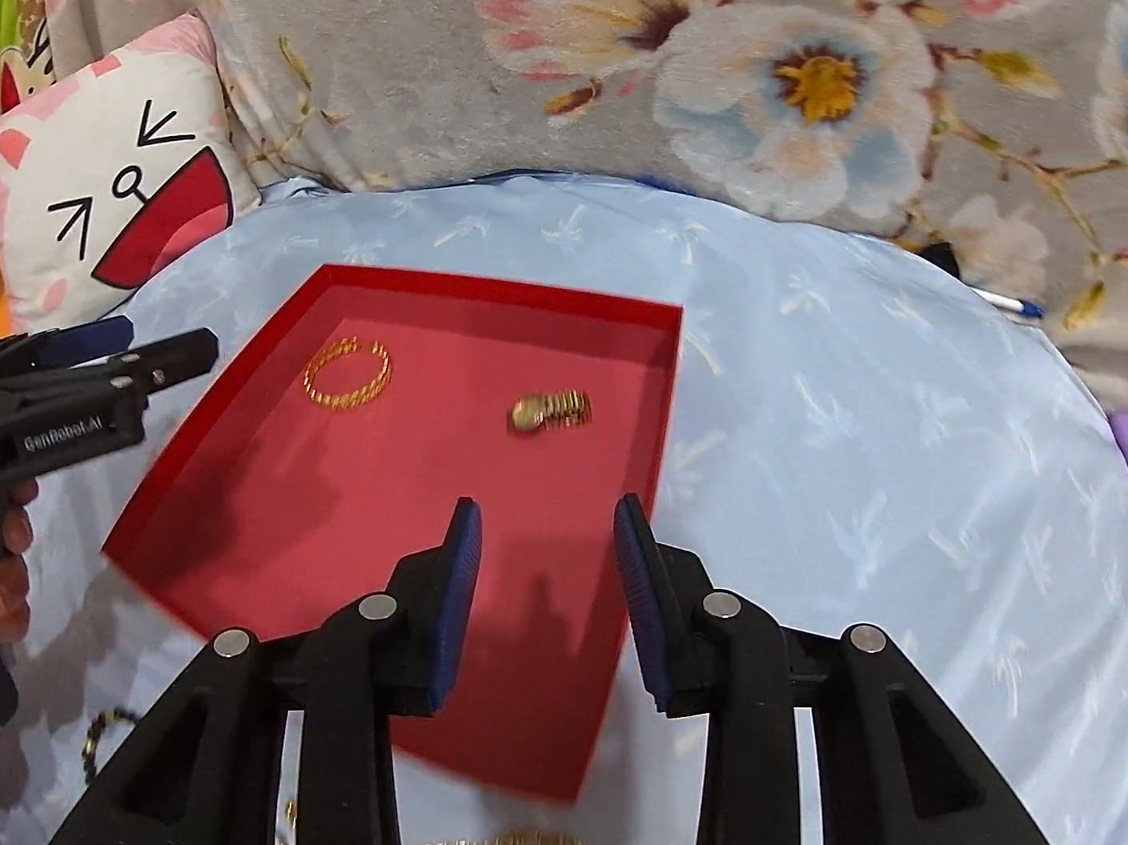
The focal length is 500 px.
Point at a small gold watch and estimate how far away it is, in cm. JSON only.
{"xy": [549, 411], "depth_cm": 25.8}
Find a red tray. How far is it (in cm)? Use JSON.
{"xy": [417, 286], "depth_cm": 30.1}
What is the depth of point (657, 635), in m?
0.076
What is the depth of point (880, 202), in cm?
32.3
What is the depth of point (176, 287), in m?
0.393
